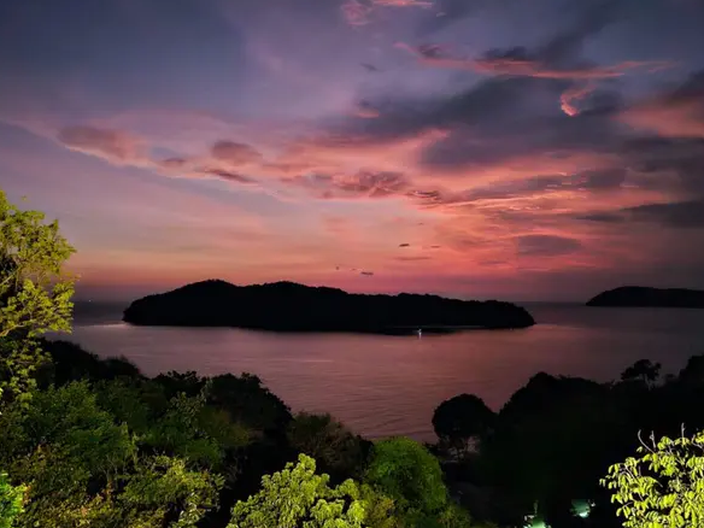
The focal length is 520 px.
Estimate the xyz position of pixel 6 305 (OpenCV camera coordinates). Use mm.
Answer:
(-9215, 1138, 13670)

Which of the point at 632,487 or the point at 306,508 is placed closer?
the point at 632,487

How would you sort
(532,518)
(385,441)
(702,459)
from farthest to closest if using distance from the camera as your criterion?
1. (532,518)
2. (385,441)
3. (702,459)

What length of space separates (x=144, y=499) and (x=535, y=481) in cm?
3080

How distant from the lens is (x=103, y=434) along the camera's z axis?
52.3 ft

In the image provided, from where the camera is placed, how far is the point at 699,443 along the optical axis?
5.89m

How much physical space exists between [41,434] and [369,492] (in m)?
10.2

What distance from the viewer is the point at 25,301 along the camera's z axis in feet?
43.3

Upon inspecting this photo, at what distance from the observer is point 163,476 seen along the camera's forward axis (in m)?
12.4

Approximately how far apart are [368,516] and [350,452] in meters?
21.4

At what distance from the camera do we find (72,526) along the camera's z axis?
864 cm

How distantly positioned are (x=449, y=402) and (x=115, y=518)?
179 feet

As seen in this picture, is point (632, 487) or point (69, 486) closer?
point (632, 487)

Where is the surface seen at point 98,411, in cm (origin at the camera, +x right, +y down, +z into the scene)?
(-870, 509, 1735)

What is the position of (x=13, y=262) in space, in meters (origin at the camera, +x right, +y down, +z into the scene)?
(-8.87, -0.02, 13.51)

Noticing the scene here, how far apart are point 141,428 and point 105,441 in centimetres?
704

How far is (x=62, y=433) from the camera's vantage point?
1489 cm

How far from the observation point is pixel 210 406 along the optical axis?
3501 centimetres

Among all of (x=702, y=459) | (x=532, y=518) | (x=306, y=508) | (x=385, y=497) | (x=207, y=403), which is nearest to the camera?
(x=702, y=459)

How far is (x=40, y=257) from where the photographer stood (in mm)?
13485

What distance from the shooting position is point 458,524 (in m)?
22.2

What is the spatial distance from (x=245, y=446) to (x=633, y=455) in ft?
77.6

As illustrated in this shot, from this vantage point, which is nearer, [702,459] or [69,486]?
[702,459]
